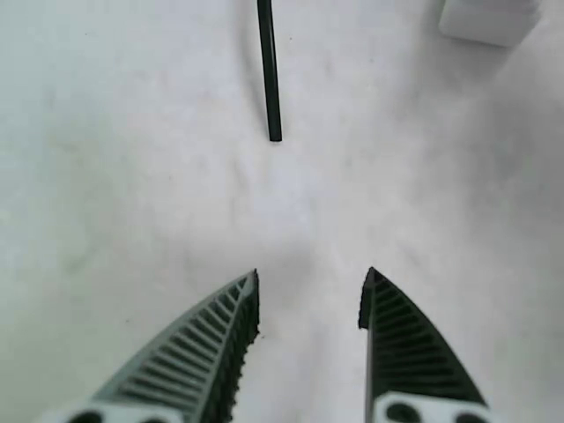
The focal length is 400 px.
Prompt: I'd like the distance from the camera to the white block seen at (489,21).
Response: Depth: 13.1 cm.

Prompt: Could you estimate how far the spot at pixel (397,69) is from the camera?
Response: About 14.9 cm.

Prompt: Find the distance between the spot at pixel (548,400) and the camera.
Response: 13.5 cm or so.

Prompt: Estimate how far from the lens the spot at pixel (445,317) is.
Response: The camera is 14.2 cm from the spot at pixel (445,317).

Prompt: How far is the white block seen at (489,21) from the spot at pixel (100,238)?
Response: Just about 16.6 cm.

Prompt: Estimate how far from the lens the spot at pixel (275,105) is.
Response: 14.9 cm from the camera.

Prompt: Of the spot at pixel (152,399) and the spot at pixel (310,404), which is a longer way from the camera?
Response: The spot at pixel (310,404) is the farther one.

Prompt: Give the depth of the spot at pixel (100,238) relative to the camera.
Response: It's roughly 16.8 cm from the lens.

